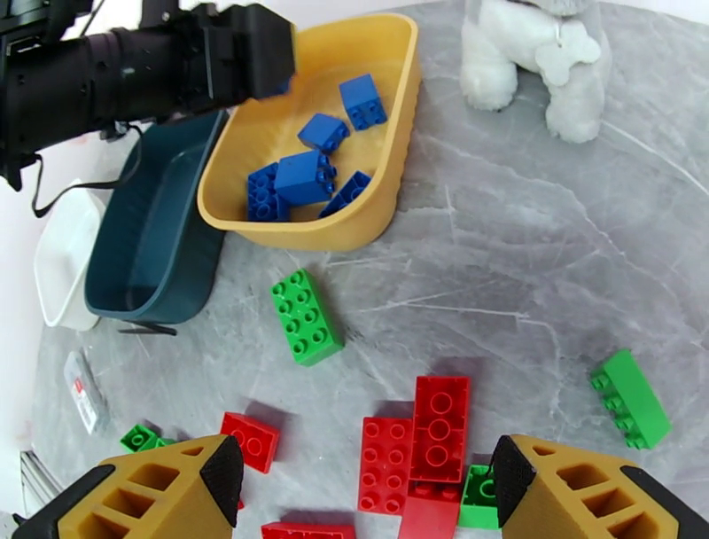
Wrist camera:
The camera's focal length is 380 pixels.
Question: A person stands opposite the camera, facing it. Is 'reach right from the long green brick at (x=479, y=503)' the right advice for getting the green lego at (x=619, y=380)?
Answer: no

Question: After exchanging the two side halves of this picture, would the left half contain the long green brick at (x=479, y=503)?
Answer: yes

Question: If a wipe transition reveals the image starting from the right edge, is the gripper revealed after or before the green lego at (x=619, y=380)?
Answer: after

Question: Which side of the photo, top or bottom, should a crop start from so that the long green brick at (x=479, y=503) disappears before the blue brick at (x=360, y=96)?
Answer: bottom

